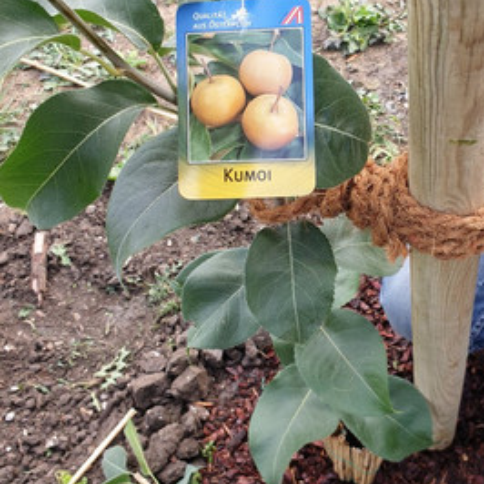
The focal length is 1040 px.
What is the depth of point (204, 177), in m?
0.69
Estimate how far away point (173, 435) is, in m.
1.07
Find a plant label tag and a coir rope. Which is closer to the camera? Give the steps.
Plant label tag: at (246, 99), depth ~ 67.9 cm
Coir rope: at (423, 222), depth ~ 76.6 cm
Compare the depths: 67.9 < 76.6
Closer to the camera: plant label tag
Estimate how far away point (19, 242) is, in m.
1.30
